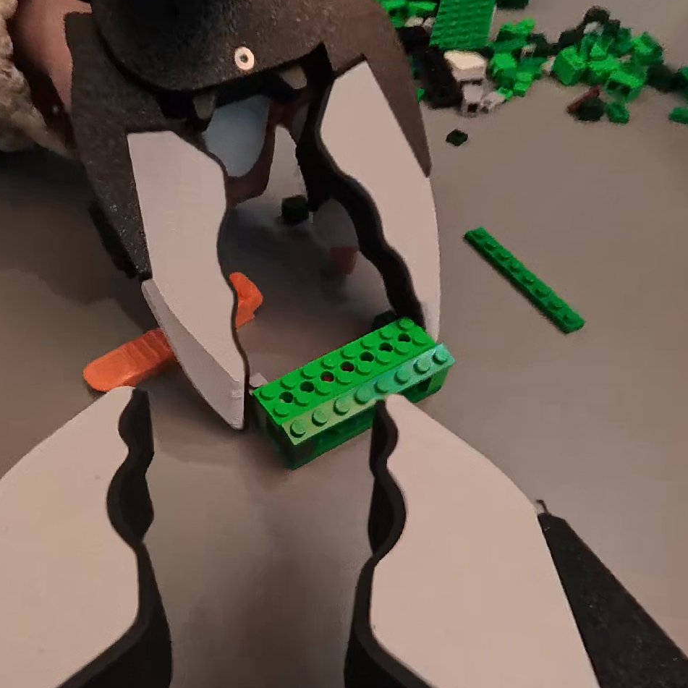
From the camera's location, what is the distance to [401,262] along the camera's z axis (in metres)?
0.205

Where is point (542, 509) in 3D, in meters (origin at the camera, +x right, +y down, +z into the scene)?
(0.060, 0.055, 0.187)

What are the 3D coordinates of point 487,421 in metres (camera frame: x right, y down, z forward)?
(0.048, 0.030, 0.210)

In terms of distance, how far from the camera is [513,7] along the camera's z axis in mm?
447

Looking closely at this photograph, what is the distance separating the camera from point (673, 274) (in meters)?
0.274

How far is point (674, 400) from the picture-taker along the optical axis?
0.225 meters

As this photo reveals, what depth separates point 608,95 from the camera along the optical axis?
14.73 inches

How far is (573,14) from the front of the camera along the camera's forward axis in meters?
0.446

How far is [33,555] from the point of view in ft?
0.239

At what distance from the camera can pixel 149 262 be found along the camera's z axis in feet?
0.563

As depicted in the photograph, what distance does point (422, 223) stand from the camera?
0.208 m

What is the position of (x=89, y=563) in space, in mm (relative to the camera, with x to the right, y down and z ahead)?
(-36, 31, 72)
